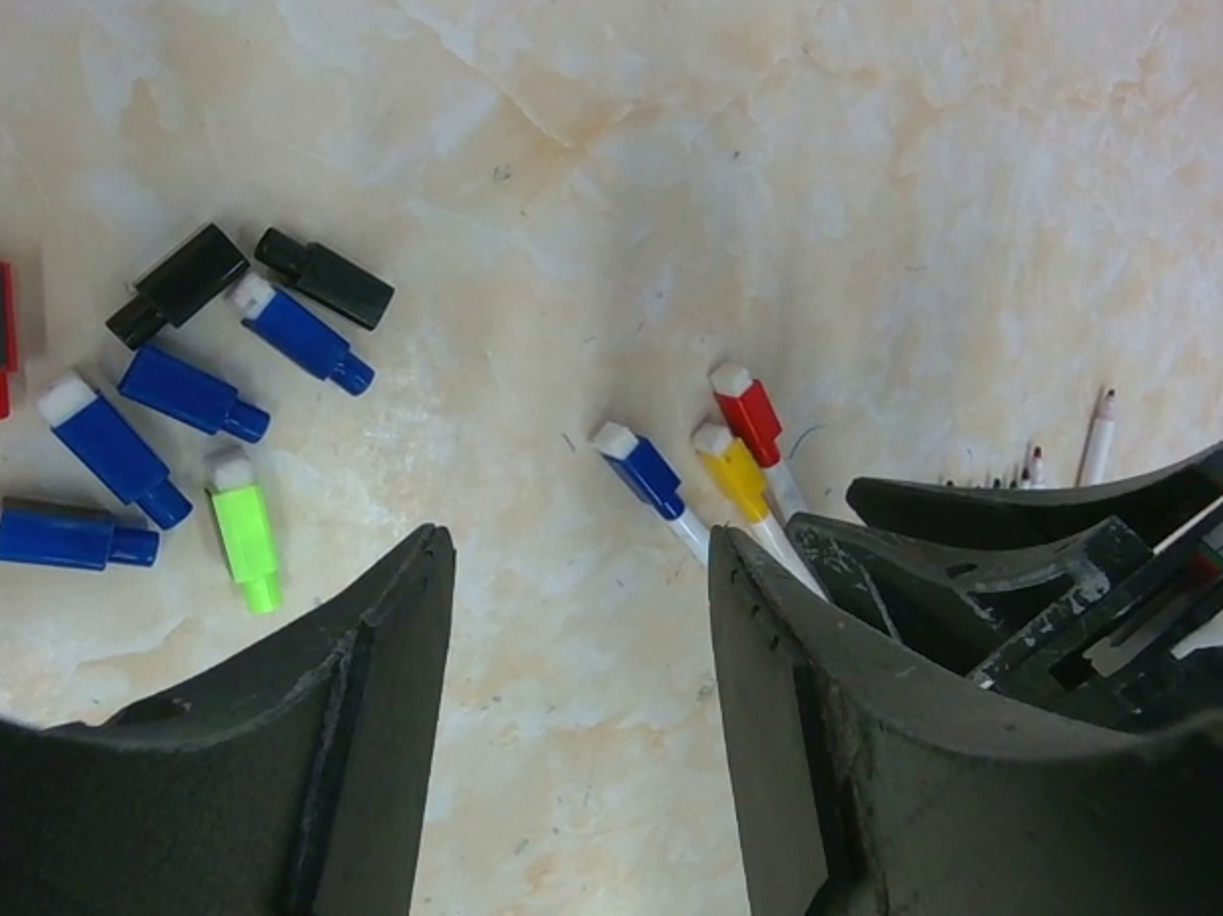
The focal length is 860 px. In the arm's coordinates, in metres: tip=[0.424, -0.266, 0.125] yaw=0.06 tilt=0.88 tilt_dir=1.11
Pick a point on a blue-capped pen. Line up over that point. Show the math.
Blue-capped pen: at (625, 448)
Spot straight below the gripper: (378, 460)
Gap right in the image ≈ 0.075 m
Gap up in the image ≈ -0.001 m
Image right, in the arm's axes = (cos(yaw), sin(yaw)) = (cos(0.06), sin(0.06)) = (0.998, 0.060)
Image up, in the arm's axes = (-sin(yaw), cos(yaw)) = (-0.060, 0.998)
Move = gap right · image right + gap up · image up = 0.075 · (0.998, 0.060) + (-0.001) · (-0.060, 0.998) = (0.075, 0.004) m
Goal = tip + move = (0.424, -0.266) + (0.075, 0.004) = (0.499, -0.262) m
Distance to move = √(0.075² + 0.004²) = 0.075 m
Lined up already (within 0.02 m)? 0.075 ≥ 0.02, so no
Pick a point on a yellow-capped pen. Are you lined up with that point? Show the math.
Yellow-capped pen: at (721, 448)
Spot straight below the gripper: (378, 460)
Gap right in the image ≈ 0.115 m
Gap up in the image ≈ -0.004 m
Image right, in the arm's axes = (cos(yaw), sin(yaw)) = (cos(0.06), sin(0.06)) = (0.998, 0.060)
Image up, in the arm's axes = (-sin(yaw), cos(yaw)) = (-0.060, 0.998)
Move = gap right · image right + gap up · image up = 0.115 · (0.998, 0.060) + (-0.004) · (-0.060, 0.998) = (0.115, 0.003) m
Goal = tip + move = (0.424, -0.266) + (0.115, 0.003) = (0.539, -0.263) m
Distance to move = √(0.115² + 0.003²) = 0.115 m
Lined up (within 0.02 m)? 0.115 ≥ 0.02, so no
